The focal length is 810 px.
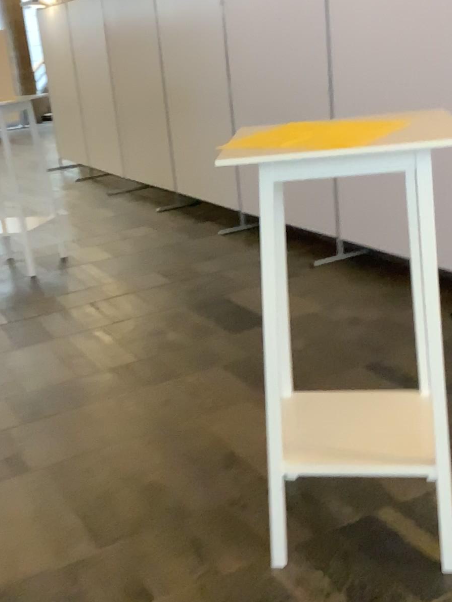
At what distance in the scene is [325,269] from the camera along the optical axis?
4962 mm

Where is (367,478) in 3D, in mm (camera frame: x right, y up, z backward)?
(449, -562, -2610)

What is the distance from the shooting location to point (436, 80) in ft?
13.0

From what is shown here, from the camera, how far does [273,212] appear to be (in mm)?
2437

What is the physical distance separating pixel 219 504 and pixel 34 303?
2.54 m

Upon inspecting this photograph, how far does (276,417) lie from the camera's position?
225 cm

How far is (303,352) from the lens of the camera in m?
3.79

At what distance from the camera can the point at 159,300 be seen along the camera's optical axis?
471 cm

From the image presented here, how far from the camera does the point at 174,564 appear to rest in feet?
7.79

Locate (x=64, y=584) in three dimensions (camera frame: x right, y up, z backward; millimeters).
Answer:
(-463, -810, -2326)

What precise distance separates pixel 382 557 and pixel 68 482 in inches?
44.8

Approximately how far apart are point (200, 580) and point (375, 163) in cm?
125

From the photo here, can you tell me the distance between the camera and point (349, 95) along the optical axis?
4.61m

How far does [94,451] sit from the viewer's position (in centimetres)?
306

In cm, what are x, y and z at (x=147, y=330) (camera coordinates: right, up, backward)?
(-41, -15, -427)
